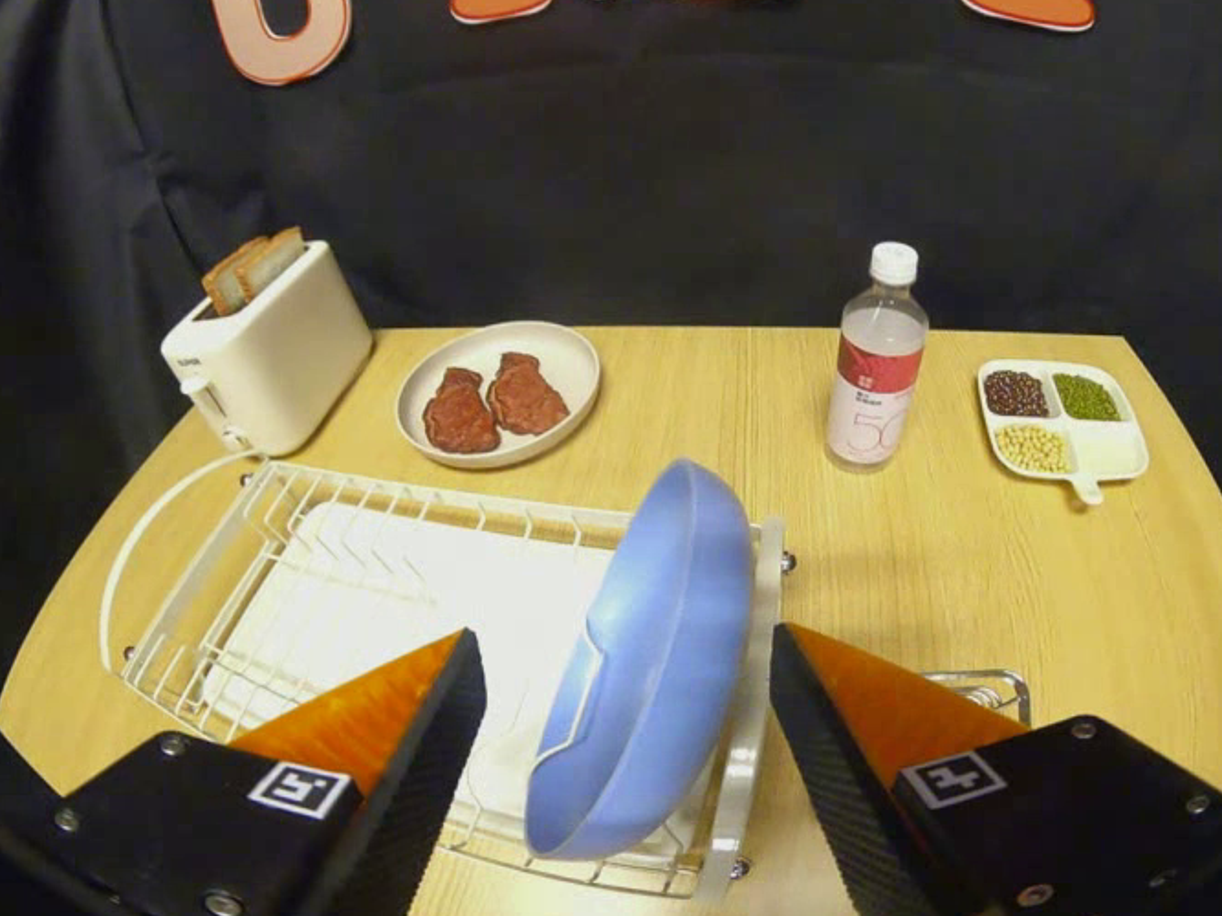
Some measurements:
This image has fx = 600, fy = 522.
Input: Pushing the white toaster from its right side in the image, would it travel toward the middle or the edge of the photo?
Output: the edge
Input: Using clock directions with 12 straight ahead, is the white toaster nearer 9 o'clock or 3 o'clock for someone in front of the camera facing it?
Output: 3 o'clock
